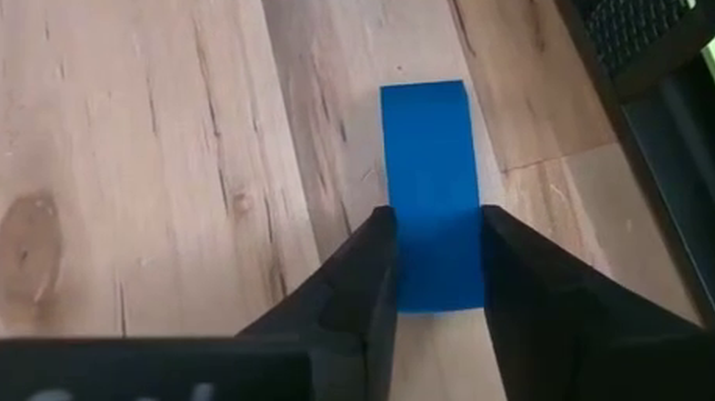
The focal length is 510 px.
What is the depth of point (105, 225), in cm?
11.5
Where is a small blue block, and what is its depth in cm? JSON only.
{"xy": [423, 108], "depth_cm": 10.3}
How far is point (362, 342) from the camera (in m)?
0.058
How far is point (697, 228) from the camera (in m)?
0.106
